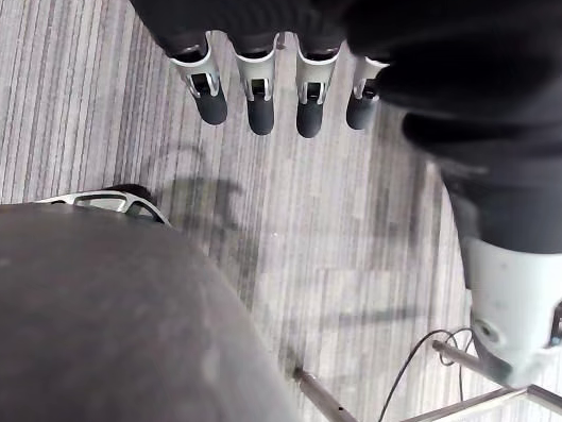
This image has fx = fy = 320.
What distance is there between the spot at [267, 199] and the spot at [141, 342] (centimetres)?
About 57.1 centimetres.
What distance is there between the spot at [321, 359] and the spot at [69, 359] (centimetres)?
About 71.2 centimetres.
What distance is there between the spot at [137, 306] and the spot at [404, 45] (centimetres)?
About 11.2 centimetres.
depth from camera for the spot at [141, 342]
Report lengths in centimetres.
About 9.9 centimetres.
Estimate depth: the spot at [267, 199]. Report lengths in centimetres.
About 66.7 centimetres.
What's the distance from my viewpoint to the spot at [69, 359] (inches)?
About 3.5 inches.
